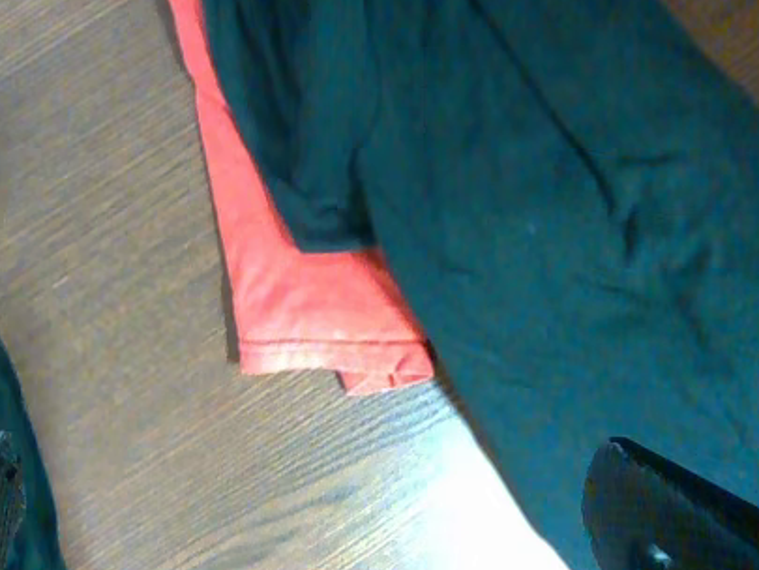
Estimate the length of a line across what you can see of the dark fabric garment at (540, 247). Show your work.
Actual span ≈ 19.7 cm
Edge pixels: (432, 339), (733, 86)
Apparent span = √((733 − 432)² + (339 − 86)²) = 393 px
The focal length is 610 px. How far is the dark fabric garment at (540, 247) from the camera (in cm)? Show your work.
Distance from the camera = focal length × actual span ÷ apparent span = 610 × 19.7 ÷ 393 = 30.6 cm
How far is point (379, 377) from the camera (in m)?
0.304
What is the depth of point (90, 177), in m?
0.311
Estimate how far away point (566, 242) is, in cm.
28.9
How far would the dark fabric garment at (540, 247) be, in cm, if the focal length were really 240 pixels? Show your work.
Distance from the camera = focal length × actual span ÷ apparent span = 240 × 19.7 ÷ 393 = 12.0 cm
